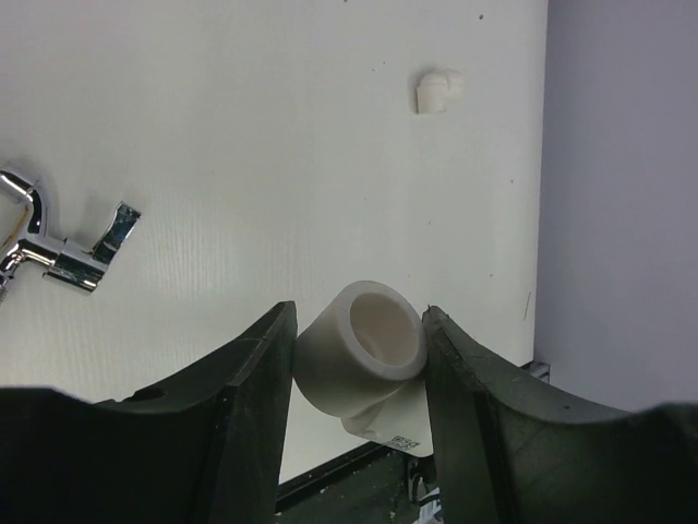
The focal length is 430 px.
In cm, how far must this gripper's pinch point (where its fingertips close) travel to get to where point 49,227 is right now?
23.4

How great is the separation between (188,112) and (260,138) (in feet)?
0.210

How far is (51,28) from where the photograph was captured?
0.269m

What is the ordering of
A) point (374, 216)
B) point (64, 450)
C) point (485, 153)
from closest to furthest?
1. point (64, 450)
2. point (374, 216)
3. point (485, 153)

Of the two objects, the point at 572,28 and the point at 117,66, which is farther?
the point at 572,28

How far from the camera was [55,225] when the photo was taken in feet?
0.916

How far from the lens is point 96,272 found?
275 mm

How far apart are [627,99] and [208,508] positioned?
0.806m

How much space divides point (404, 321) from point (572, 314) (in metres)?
0.730

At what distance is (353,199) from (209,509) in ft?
1.297

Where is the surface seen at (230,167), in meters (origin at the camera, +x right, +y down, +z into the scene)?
(-0.104, -0.080, 0.357)

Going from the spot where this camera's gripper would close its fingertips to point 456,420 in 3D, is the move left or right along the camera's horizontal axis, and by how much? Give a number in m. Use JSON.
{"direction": "right", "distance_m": 0.021}

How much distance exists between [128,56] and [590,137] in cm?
69.4

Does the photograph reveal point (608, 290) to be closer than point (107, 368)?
No

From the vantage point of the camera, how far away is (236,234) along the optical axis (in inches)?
14.41

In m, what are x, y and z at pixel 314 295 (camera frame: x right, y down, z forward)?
(-0.040, 0.033, 0.427)

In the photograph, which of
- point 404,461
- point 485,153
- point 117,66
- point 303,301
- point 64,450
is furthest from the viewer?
point 485,153

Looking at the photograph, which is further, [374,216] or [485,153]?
[485,153]

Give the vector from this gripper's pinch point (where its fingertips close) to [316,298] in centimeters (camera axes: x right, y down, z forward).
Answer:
(-3.9, 1.7, 28.0)

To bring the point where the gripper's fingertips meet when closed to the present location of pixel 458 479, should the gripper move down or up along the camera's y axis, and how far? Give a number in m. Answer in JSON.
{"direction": "down", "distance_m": 0.027}

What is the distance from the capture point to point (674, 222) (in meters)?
0.635

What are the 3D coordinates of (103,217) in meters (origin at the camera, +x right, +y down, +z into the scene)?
(-0.177, -0.032, 0.297)

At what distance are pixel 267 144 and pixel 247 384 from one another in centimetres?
32.5

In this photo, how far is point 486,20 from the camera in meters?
0.585

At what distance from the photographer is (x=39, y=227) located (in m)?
0.260

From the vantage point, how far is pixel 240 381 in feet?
0.270

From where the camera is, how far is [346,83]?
43.2 cm
